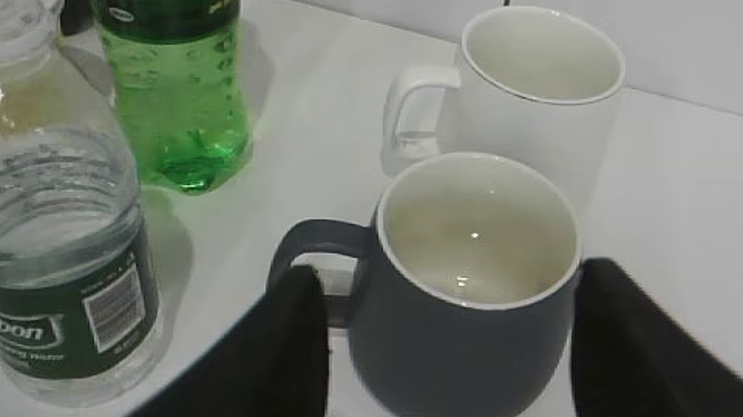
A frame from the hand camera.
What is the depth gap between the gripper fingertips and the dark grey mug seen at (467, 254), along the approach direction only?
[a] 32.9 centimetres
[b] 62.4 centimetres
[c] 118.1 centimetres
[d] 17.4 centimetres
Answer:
d
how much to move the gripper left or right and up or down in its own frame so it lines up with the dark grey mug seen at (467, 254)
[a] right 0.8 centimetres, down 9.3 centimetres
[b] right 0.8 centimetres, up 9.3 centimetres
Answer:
a
